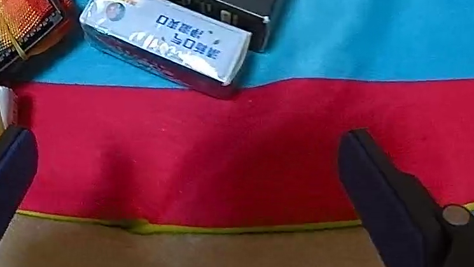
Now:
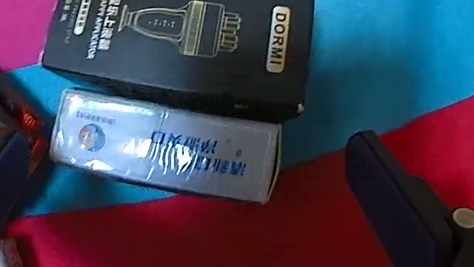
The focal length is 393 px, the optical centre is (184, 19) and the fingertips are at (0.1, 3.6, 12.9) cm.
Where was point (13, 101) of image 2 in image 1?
out of view
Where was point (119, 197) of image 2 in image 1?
[114, 80]
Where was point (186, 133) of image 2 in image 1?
[183, 21]
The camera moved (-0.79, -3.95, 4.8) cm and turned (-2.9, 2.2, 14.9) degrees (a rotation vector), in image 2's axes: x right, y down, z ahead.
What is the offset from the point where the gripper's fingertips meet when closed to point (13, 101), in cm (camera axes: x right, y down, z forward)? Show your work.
Match in image 1: out of view, so can't triangulate
Depth by eye ≈ 13.9 cm
Right of the camera ≈ -6.6 cm
Down from the camera ≈ 3.1 cm
From the fingertips = (right, down, depth) - fingertips = (-6.6, 3.1, 13.9) - (0.1, 3.6, 12.9) = (-6.7, -0.5, 1.0) cm
Would the fingertips close on that exact spot? no
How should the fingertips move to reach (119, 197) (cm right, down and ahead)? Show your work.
Match in image 1: (114, 80)
Lens distortion: too large to triangulate
Depth by eye ≈ 13.7 cm
Right of the camera ≈ -2.5 cm
Down from the camera ≈ 6.8 cm
From the fingertips = (right, down, depth) - fingertips = (-2.5, 6.8, 13.7) - (0.1, 3.6, 12.9) = (-2.6, 3.2, 0.8) cm
Would the fingertips close on that exact spot? no
